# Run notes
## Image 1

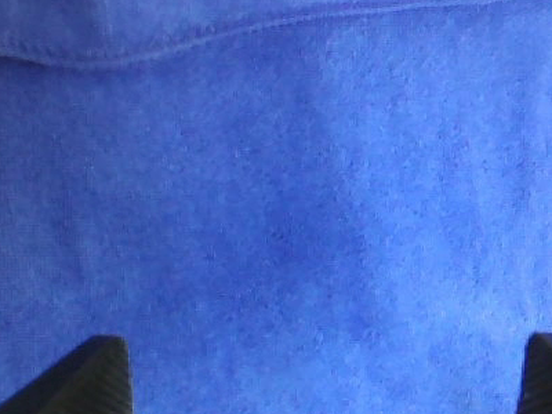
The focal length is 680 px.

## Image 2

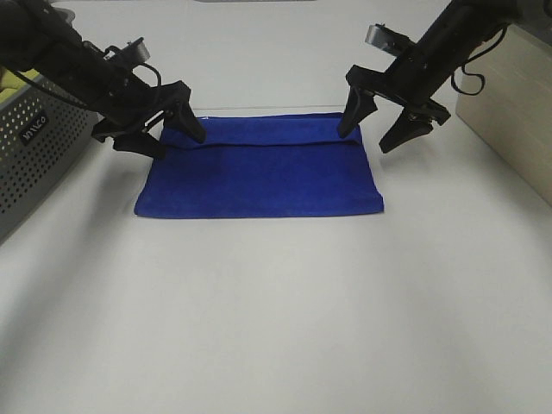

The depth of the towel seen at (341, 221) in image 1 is 19 cm.
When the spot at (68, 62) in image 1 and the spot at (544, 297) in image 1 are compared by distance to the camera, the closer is the spot at (68, 62) in image 1.
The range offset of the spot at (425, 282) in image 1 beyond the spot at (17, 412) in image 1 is 12 cm.
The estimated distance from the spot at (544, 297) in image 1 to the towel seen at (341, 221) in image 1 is 9 cm.
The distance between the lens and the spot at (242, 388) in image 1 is 18 cm.
